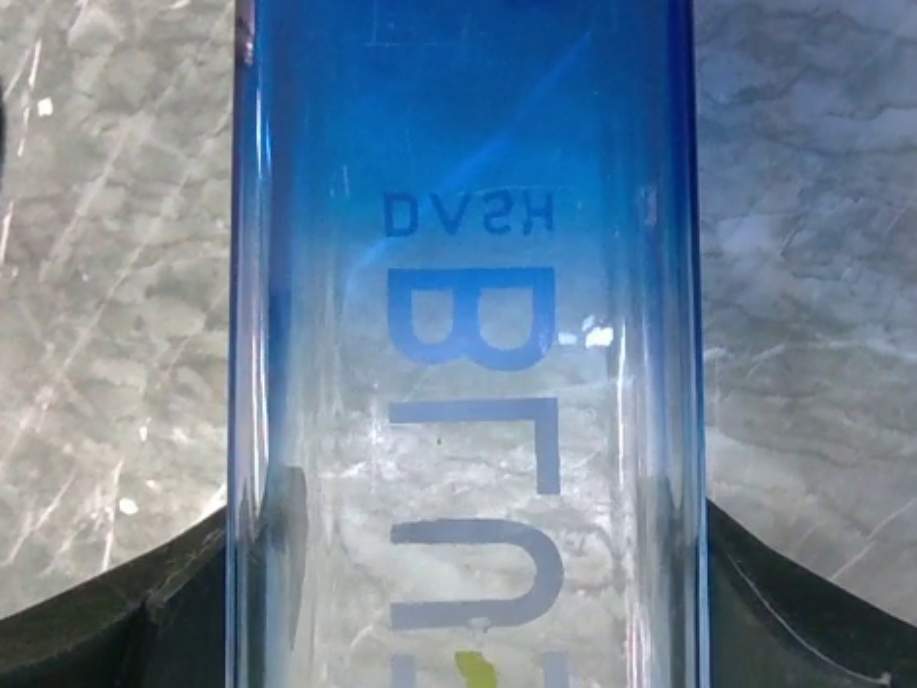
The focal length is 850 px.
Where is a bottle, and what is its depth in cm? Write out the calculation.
Position in the image: (469, 655)
Opposite edges: (232, 390), (700, 390)
Size in pixels = 700 − 232 = 468 px
True size ≈ 5.8 cm
Distance = focal length × true size / size in pixels = 850 × 5.8 / 468 = 10.5 cm
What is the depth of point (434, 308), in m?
0.104
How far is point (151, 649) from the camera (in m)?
0.085
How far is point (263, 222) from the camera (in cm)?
10.6
